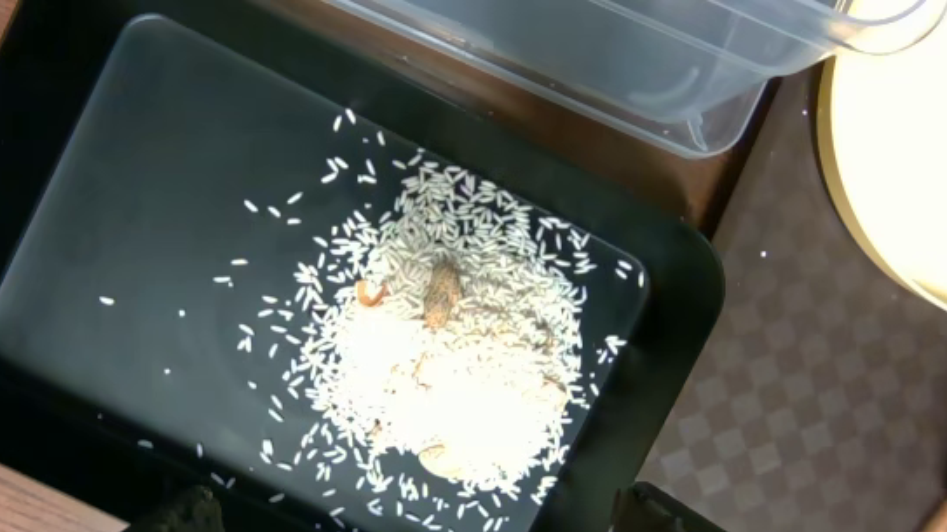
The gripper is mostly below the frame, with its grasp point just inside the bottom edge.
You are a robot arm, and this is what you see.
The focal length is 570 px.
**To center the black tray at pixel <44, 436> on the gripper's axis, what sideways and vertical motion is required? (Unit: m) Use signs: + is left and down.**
[0.150, 0.073]

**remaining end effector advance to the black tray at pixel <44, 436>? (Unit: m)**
0.112

